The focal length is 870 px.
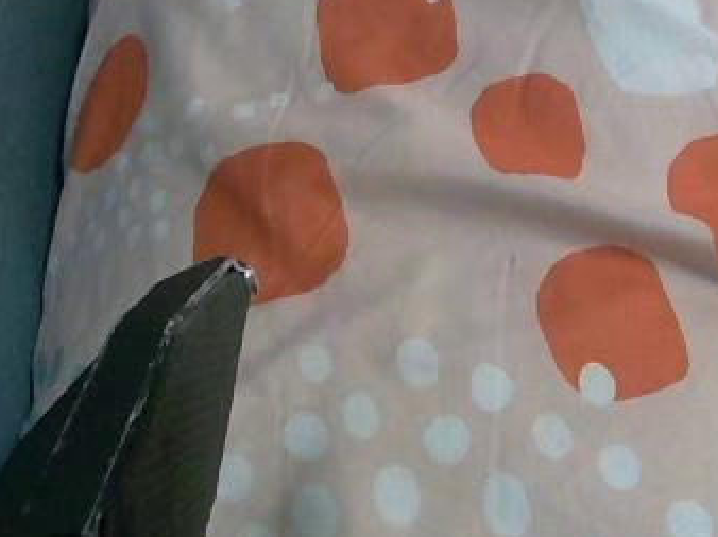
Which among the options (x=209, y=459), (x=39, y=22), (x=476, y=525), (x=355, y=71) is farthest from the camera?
(x=39, y=22)

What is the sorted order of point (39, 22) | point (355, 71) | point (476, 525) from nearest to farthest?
point (476, 525) < point (355, 71) < point (39, 22)

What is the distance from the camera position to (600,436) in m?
0.245

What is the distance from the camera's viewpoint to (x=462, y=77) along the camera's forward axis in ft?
0.962

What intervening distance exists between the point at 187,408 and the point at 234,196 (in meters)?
0.213

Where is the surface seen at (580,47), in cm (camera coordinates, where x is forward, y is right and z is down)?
(28.8, 7.6, -7.6)

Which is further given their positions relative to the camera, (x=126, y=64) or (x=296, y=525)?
(x=126, y=64)

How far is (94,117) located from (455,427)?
204 mm

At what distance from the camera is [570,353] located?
0.254 metres

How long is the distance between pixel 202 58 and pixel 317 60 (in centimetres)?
4.8

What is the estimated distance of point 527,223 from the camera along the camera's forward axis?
26.9cm

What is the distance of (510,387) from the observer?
9.94 inches

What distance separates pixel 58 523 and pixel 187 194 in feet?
0.807

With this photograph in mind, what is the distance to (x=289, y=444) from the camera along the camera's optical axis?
0.258 m

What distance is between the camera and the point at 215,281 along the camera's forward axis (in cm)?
10.3

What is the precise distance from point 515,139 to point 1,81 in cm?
22.6

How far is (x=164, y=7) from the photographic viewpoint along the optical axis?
1.148 feet

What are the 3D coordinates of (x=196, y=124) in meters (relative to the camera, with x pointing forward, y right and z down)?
(0.319, -0.058, -0.053)

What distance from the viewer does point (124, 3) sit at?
0.369m

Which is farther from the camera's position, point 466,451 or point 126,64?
point 126,64

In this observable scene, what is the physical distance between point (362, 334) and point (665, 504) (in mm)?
99

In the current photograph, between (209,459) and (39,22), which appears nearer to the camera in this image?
(209,459)

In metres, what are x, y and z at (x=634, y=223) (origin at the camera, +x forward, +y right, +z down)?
(0.262, 0.085, -0.014)
